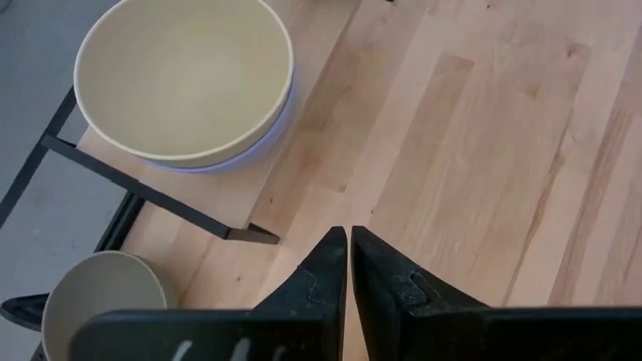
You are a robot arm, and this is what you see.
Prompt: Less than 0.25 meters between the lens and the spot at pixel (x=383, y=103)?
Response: no

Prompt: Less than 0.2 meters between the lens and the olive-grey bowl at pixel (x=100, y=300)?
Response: no

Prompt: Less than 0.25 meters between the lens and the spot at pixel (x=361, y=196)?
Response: no

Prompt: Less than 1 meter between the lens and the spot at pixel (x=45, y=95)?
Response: no

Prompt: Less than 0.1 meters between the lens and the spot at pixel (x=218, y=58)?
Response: no

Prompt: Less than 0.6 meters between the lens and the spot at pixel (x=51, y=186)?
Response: no

